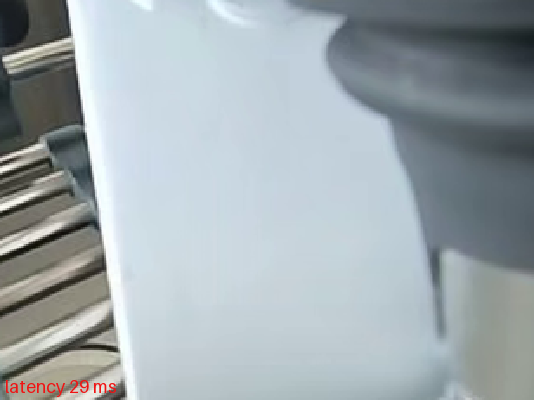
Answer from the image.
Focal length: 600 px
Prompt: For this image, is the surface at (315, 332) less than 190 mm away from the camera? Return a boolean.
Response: True

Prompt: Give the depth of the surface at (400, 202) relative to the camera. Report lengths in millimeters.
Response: 81 mm.

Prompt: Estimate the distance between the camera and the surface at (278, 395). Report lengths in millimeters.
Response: 94 mm.

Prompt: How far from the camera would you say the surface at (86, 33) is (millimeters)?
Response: 101 mm.

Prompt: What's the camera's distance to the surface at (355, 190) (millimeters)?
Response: 82 mm.

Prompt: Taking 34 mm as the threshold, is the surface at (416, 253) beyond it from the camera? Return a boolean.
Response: True

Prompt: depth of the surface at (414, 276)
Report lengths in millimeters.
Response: 83 mm.

